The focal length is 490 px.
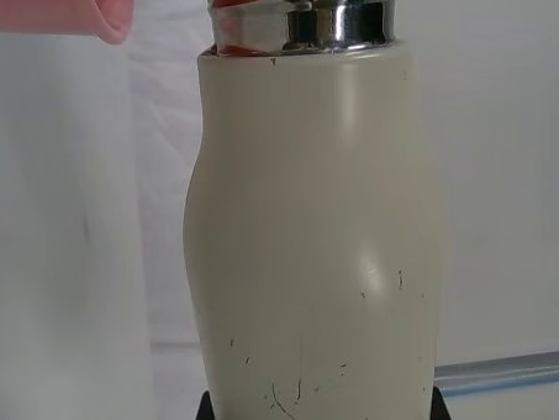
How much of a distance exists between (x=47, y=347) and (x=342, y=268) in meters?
0.21

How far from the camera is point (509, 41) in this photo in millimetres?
731

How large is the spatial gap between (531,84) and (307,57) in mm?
764

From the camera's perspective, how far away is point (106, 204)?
1.320 feet

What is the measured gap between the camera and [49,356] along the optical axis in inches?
10.14

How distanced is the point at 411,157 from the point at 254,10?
1.74 inches

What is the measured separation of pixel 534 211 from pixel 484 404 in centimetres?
32.8

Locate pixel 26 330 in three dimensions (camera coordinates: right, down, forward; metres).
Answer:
(-0.122, 0.059, 0.237)

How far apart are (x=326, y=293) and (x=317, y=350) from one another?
0.01m

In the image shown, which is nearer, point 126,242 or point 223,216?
point 223,216

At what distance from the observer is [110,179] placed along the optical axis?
0.42 metres

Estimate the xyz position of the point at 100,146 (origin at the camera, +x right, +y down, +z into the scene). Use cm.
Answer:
(-14.5, -5.1, 40.7)

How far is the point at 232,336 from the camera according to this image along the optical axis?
11.5 cm

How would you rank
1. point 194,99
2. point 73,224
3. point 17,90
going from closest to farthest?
point 17,90, point 73,224, point 194,99

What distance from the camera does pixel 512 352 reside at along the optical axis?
77.2cm

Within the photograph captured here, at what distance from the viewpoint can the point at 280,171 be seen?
101mm

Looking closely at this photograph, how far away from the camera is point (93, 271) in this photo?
349 millimetres

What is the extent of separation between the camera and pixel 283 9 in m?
0.10

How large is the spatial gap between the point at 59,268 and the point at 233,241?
0.715 feet

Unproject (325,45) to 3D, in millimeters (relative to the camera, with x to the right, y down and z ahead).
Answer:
(9, -32, 98)

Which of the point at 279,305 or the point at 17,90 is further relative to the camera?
the point at 17,90

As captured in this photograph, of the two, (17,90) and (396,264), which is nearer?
(396,264)

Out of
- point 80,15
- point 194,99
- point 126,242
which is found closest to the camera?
point 80,15
